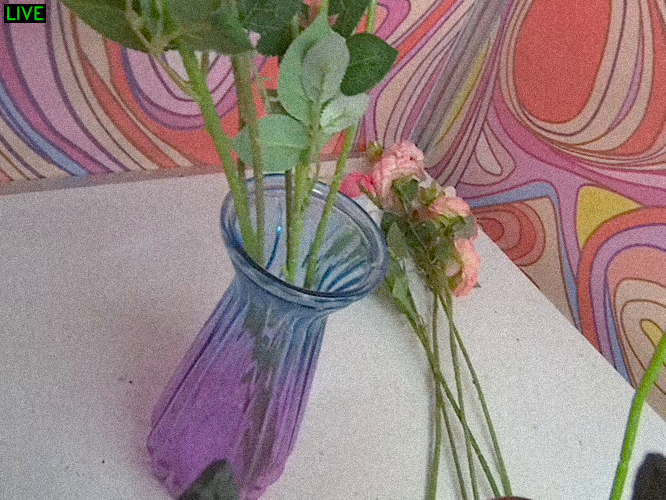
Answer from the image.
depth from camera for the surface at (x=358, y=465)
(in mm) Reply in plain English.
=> From the viewpoint of this photo, the surface at (x=358, y=465) is 486 mm away.
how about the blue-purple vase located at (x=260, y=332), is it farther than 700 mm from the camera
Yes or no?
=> No.
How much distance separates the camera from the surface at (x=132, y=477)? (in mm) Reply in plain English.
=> Along the camera's viewing axis, the surface at (x=132, y=477) is 427 mm out.
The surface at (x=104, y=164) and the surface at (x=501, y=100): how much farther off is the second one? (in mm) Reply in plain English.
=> The range offset of the surface at (x=501, y=100) beyond the surface at (x=104, y=164) is 182 mm.
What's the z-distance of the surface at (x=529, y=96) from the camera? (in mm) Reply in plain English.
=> The surface at (x=529, y=96) lies at roughly 792 mm from the camera.
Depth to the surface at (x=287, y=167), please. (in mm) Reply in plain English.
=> Measured from the camera, the surface at (x=287, y=167) is 292 mm away.
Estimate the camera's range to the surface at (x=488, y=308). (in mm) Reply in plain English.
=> From where the picture was taken, the surface at (x=488, y=308) is about 699 mm away.
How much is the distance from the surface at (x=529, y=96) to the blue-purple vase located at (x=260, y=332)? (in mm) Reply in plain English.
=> The real-world distance between the surface at (x=529, y=96) and the blue-purple vase located at (x=260, y=332) is approximately 644 mm.
